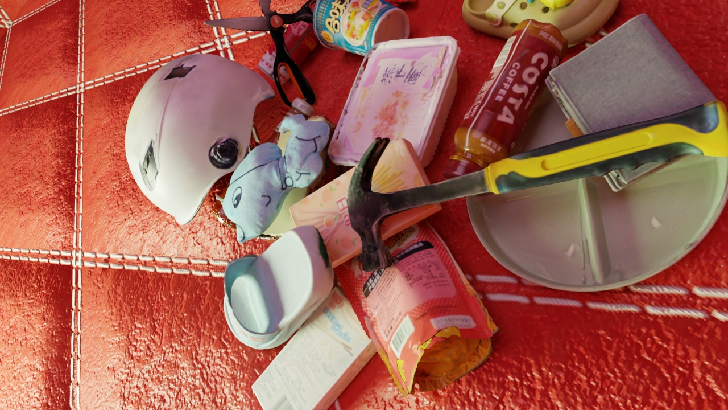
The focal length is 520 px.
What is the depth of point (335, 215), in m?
0.549
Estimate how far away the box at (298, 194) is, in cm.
67.1
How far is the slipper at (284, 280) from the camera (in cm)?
58.1
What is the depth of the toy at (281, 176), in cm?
62.4
